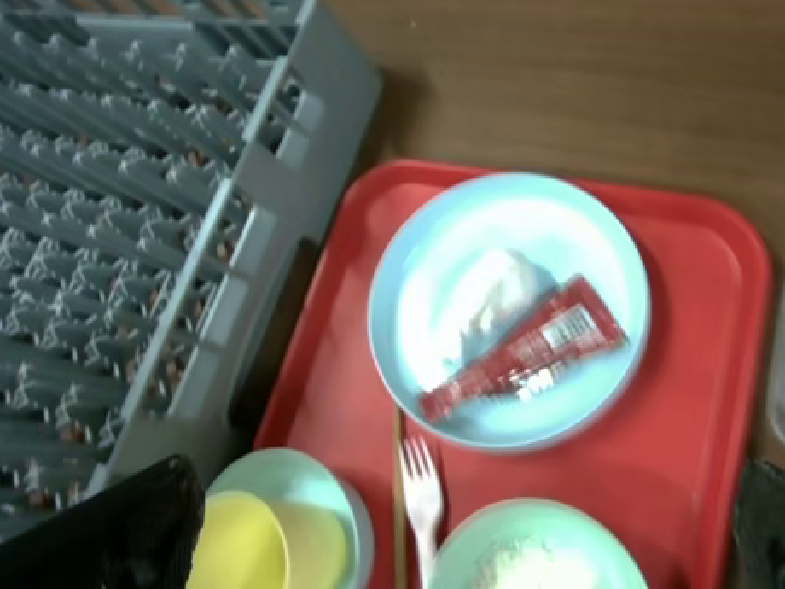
From the fingertips, how far forward (along the gripper axis) is the chopstick?
9 in
How far off is the plate at pixel (519, 212) from the hand's fingertips?
12 in
left or right to line up w/ the chopstick?
Left
